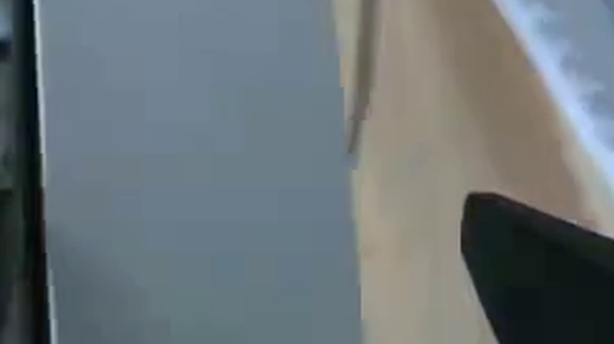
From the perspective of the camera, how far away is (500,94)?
0.272 meters

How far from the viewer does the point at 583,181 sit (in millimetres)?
254

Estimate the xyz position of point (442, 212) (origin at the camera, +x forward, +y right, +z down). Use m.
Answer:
(0.285, 0.052, 0.015)

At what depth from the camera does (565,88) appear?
0.836ft

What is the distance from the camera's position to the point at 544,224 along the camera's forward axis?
0.099m

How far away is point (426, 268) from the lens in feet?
0.947

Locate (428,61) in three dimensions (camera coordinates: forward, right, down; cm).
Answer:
(29.1, 4.9, -4.7)

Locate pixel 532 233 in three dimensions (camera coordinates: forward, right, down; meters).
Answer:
(0.097, 0.029, 0.008)

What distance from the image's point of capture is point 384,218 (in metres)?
0.301

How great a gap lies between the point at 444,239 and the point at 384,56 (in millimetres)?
82

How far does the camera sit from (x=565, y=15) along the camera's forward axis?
0.257 metres

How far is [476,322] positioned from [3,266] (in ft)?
0.704

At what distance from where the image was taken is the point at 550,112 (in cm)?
26.1

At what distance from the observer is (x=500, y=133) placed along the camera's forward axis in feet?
0.891
